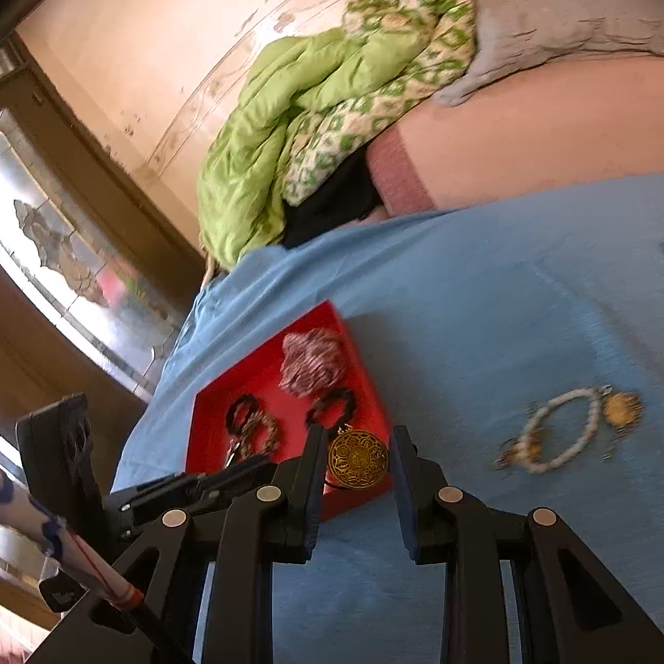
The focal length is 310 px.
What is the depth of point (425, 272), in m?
0.37
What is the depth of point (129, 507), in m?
0.15
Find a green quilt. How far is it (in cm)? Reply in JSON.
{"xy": [319, 95], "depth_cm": 42.8}
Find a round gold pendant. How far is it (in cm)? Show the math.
Pixel: (359, 457)
Edge pixels: (340, 483), (375, 435)
Span in the image = sqrt((375 - 340)^2 + (483 - 435)^2) = 59 px
Real span ≈ 2.3 cm
Depth = focal length * real span / span in the image = 310 * 2.3 / 59 = 12.1 cm
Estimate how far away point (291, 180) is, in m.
0.57
